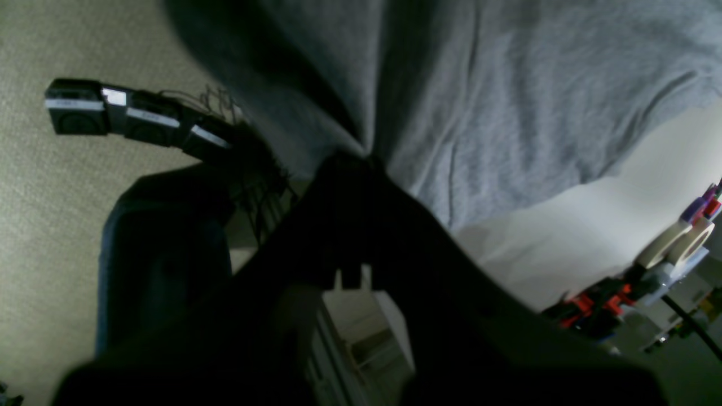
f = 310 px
1. What's the camera depth reading for the spot at pixel x=198, y=124?
(A) 1.603 m
(B) 0.756 m
B
2. What depth does the camera see the spot at pixel x=61, y=292 at?
(A) 0.616 m
(B) 0.927 m
B
3. What is the Euclidean distance between the spot at pixel x=70, y=107 and the spot at pixel x=672, y=228?
(A) 1.201 m
(B) 0.610 m
(C) 2.363 m
A
4. From where this photo was taken, how far away is the spot at pixel x=70, y=107?
(A) 0.628 m
(B) 0.367 m
A
5. What's the z-distance of the spot at pixel x=708, y=204 from the camera?
(A) 0.568 m
(B) 0.299 m
A
6. Distance of the spot at pixel x=601, y=287 from the lens?
(A) 1.911 m
(B) 3.446 m
(C) 1.059 m
(D) 0.587 m
D
7. Depth of the spot at pixel x=586, y=275 from the viewer?
(A) 0.907 m
(B) 0.521 m
(C) 0.299 m
(D) 0.172 m
B
